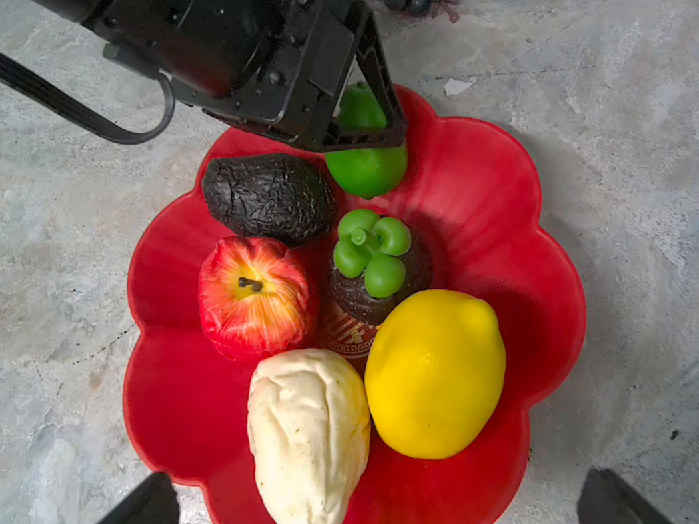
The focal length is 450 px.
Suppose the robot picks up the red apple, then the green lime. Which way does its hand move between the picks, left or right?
Right
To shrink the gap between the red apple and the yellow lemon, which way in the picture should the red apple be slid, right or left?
Right
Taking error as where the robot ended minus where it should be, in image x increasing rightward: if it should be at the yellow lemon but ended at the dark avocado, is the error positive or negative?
Negative
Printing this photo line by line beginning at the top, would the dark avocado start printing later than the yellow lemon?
No
